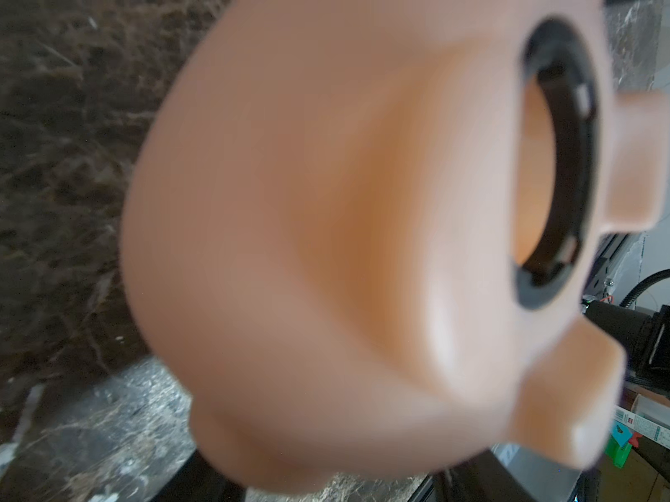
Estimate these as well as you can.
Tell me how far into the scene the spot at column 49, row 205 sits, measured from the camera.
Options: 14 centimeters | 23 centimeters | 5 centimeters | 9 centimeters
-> 9 centimeters
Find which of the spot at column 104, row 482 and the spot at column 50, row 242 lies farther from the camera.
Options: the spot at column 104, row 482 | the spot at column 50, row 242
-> the spot at column 104, row 482
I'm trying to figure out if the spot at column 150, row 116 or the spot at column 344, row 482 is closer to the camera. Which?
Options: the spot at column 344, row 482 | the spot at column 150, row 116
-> the spot at column 150, row 116
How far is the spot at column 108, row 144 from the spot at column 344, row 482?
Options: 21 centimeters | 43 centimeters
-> 21 centimeters
